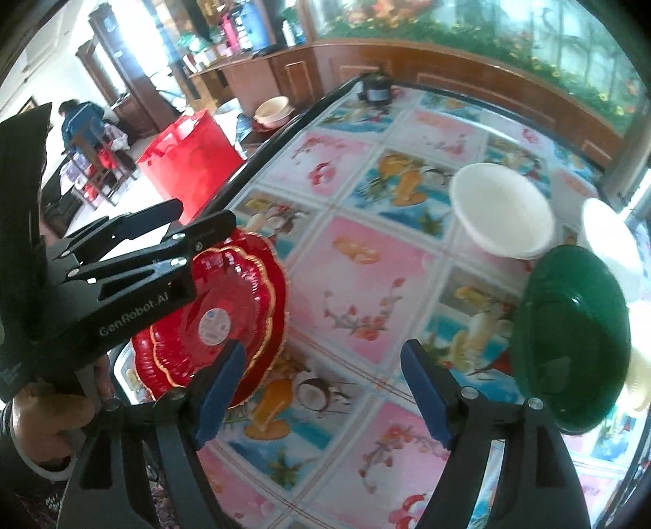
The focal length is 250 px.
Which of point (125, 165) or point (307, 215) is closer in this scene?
point (307, 215)

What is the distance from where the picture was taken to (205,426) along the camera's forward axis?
0.221ft

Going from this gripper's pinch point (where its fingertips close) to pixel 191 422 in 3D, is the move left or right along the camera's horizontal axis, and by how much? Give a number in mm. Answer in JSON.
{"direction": "left", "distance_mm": 45}

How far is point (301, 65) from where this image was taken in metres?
0.991

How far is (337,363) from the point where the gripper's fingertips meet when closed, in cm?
10.0

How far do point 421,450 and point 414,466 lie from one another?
0.016m

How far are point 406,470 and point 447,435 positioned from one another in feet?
0.518

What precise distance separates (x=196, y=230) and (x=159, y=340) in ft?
0.630

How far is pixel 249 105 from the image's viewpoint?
1.302 metres

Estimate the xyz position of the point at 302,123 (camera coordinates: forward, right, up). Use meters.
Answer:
(0.407, -0.039, 0.285)

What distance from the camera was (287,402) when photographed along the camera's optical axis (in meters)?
0.210

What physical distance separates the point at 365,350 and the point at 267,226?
0.627 feet

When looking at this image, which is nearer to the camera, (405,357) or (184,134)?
(405,357)

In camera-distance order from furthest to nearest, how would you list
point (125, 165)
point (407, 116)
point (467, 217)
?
point (125, 165) > point (407, 116) > point (467, 217)

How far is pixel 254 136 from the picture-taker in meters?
0.900

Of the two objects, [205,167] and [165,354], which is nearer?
[165,354]

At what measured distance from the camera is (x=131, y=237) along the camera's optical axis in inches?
5.49

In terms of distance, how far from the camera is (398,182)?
0.297 metres

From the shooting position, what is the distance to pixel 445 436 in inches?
2.46

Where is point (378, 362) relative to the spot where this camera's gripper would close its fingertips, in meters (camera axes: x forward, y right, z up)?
(0.082, 0.048, -0.041)

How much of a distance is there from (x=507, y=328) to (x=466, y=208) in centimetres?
12.9

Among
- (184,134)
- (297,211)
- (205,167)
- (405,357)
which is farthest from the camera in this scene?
(184,134)

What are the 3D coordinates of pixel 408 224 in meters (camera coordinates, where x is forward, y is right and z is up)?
(0.266, 0.096, 0.057)

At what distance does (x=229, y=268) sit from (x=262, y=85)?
4.555 feet

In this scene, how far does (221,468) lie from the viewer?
18.2cm

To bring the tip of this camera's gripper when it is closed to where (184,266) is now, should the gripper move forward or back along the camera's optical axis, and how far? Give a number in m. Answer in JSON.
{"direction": "back", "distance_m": 0.042}

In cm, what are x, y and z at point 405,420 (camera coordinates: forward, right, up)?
(18.3, 7.1, -12.5)
